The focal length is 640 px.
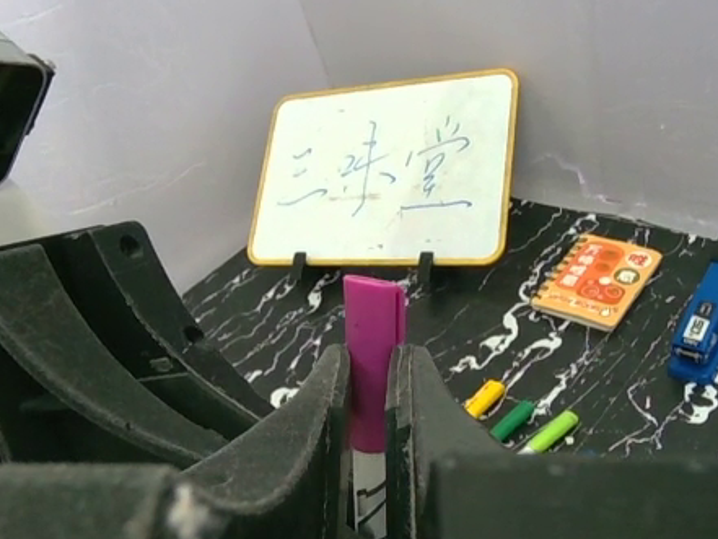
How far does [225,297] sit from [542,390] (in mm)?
399

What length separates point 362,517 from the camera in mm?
156

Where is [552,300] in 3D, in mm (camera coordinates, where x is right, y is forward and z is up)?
(171, 552, -27)

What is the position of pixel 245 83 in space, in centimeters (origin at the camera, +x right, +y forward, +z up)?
(-13.9, 80.6, 22.8)

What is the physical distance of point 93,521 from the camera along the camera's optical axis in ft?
0.105

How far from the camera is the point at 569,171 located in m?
0.672

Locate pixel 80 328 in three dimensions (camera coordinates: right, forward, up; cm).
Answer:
(-6.8, 16.3, -1.5)

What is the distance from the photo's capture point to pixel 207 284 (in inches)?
30.98

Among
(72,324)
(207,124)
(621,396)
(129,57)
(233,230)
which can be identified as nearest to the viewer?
(72,324)

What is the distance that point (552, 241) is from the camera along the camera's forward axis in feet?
2.079

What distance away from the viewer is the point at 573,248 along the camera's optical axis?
596 mm

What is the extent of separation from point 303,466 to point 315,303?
1.988ft

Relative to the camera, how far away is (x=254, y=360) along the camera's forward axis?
0.640 metres

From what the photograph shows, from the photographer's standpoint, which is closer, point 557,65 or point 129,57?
point 557,65

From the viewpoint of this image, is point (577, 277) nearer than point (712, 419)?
No

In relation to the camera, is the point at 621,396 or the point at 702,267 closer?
the point at 621,396

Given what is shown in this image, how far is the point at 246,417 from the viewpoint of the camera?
0.175 meters

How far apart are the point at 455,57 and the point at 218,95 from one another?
0.286 metres

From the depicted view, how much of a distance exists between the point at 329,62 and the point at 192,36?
188 mm

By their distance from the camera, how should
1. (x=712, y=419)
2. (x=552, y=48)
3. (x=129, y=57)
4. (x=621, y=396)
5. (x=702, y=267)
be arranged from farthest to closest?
1. (x=129, y=57)
2. (x=552, y=48)
3. (x=702, y=267)
4. (x=621, y=396)
5. (x=712, y=419)

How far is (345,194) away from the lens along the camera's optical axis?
700mm

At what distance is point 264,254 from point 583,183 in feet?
1.166

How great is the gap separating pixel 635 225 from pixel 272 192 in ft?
1.304
